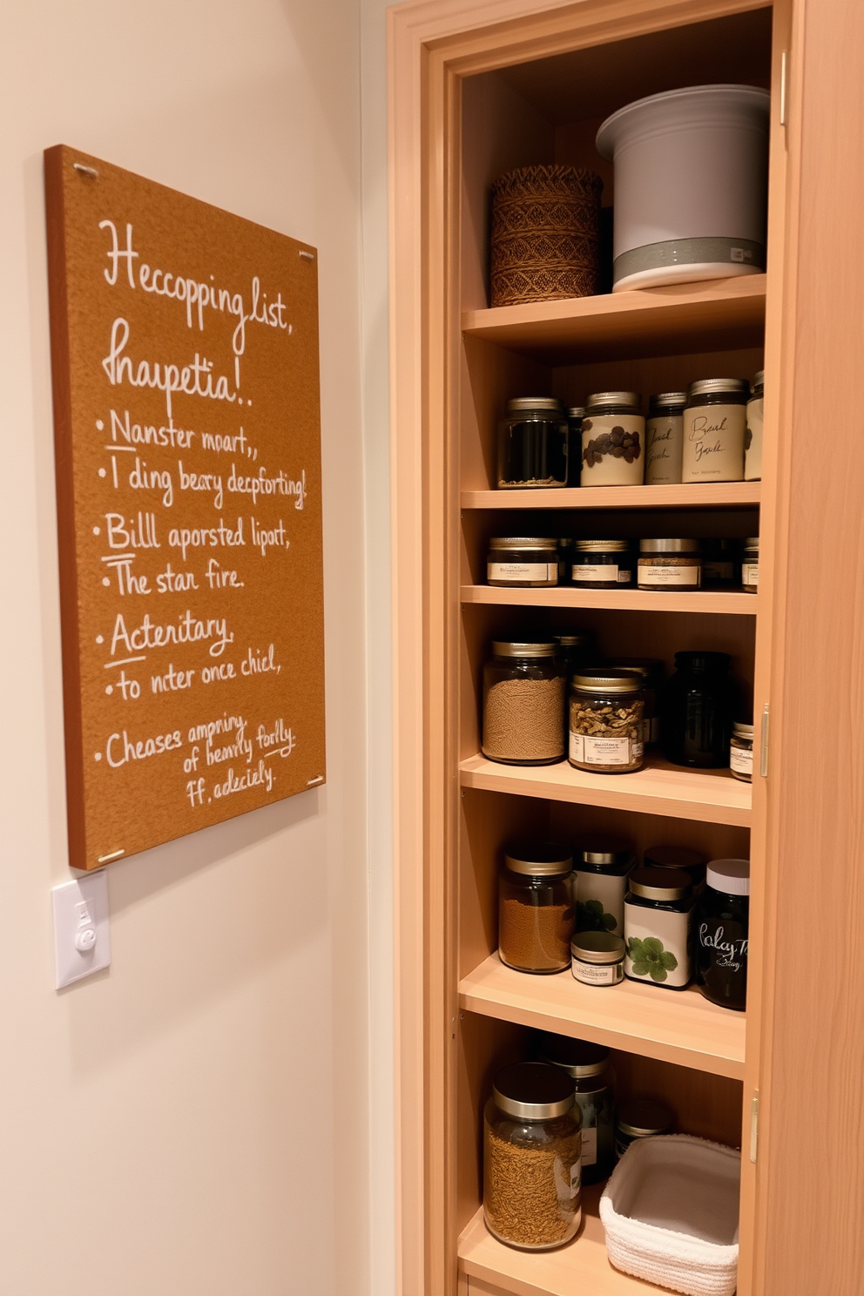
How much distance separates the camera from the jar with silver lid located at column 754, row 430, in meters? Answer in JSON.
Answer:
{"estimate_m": 1.432}
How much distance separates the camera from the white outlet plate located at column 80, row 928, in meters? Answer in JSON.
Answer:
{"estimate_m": 1.218}
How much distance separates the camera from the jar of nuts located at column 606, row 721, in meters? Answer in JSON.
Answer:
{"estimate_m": 1.553}
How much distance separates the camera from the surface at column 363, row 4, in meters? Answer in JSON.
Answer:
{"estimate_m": 1.492}
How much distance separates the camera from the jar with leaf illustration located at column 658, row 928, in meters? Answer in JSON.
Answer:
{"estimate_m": 1.582}
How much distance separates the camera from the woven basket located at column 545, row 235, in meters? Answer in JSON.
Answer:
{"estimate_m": 1.520}
